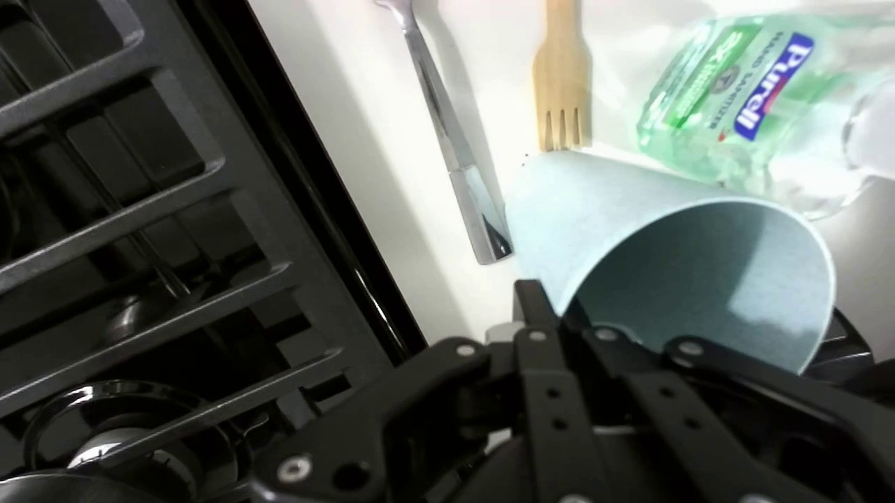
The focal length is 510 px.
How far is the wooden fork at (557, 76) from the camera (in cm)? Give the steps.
Real span ~ 2.9 cm
Opposite edges: (531, 76), (591, 76)
Span in pixels = 591 - 531 = 60 px
Depth = focal length * real span / span in pixels = 510 * 2.9 / 60 = 24.6 cm
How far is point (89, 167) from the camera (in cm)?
25.0
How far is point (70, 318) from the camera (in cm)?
28.6
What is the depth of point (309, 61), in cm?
22.7
